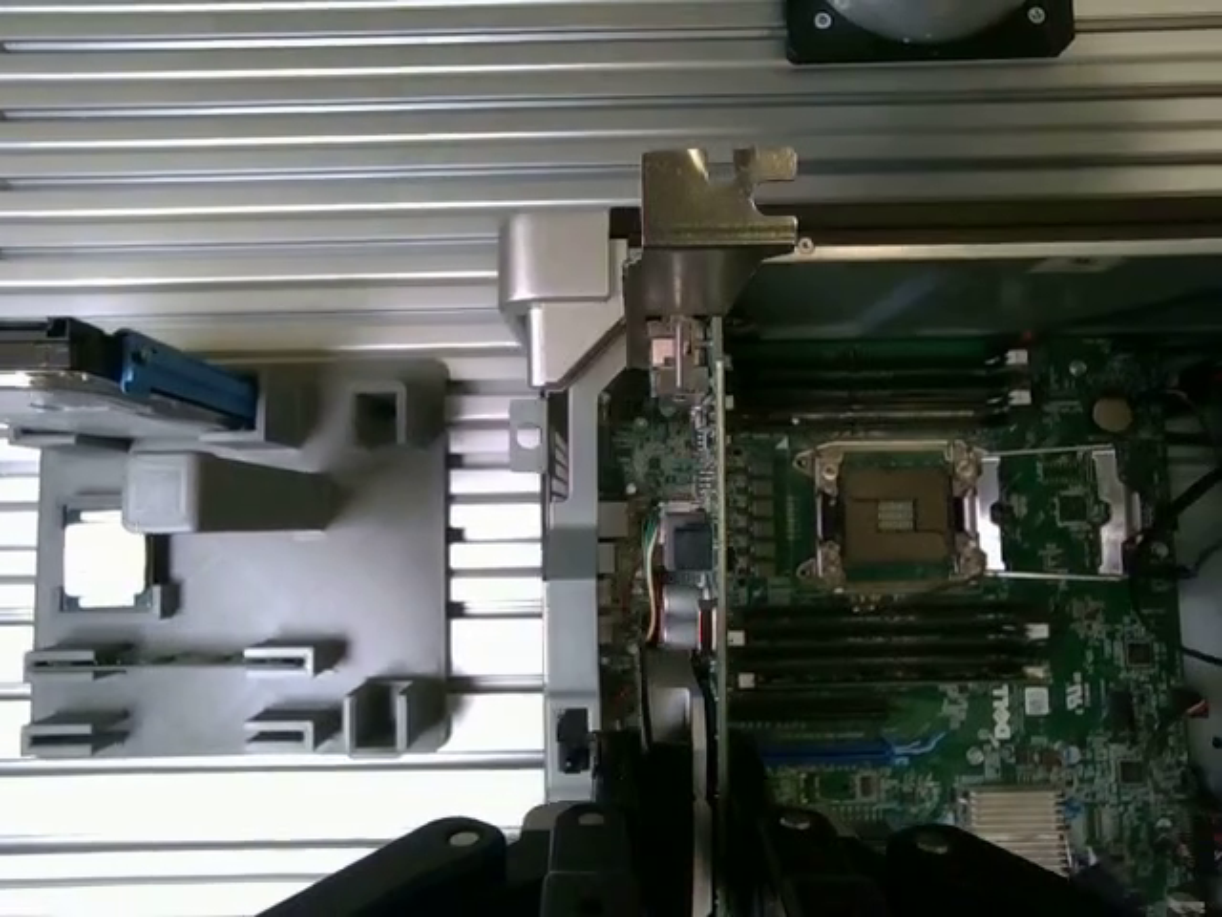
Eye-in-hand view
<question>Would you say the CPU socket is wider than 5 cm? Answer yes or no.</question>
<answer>yes</answer>
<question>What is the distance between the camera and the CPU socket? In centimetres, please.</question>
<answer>38.2 cm</answer>
